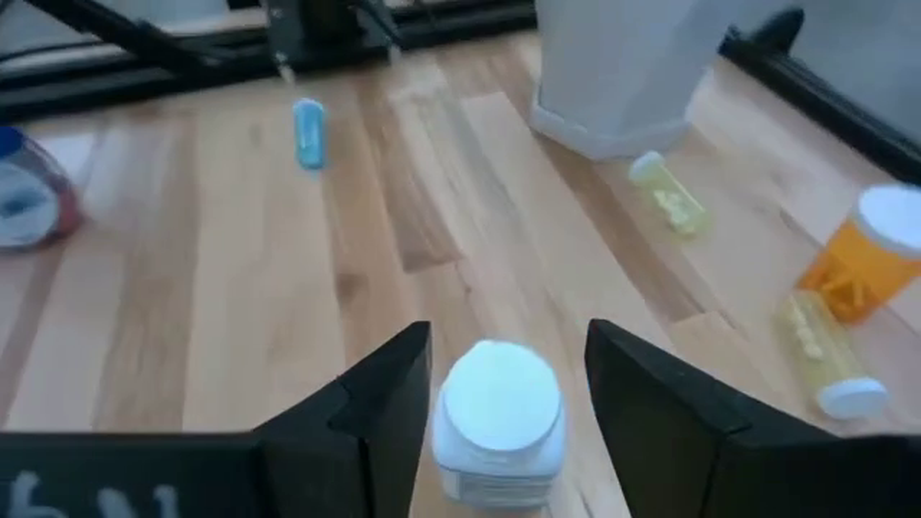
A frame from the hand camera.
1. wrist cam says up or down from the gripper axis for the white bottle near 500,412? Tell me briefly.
That's a move down.
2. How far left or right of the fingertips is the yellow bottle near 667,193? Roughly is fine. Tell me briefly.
Close to 130 millimeters to the right.
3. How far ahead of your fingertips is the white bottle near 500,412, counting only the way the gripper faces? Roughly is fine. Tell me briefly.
Close to 30 millimeters.
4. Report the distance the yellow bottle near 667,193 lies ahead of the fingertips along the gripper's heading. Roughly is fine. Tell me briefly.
230 millimeters forward.
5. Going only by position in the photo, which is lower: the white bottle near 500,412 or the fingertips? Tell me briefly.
In the photo, the white bottle near 500,412 appears lower than the fingertips.
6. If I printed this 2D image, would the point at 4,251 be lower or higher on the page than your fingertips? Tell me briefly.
The point at 4,251 is higher in the 2D image.
